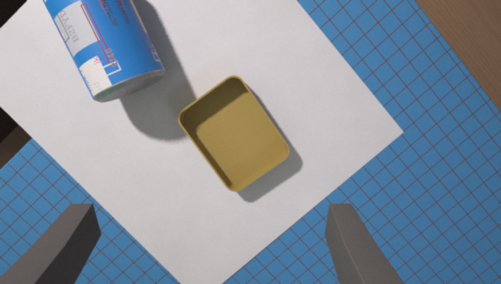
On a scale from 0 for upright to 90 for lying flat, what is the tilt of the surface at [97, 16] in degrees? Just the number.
72
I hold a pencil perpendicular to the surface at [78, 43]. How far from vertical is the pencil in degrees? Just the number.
23
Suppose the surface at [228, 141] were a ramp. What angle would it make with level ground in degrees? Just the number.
0
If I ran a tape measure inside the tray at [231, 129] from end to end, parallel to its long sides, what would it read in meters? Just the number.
0.104
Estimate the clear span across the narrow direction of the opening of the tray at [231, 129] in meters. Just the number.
0.079
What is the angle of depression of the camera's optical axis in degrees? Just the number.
81
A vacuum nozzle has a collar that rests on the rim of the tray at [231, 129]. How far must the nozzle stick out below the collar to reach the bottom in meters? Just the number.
0.022
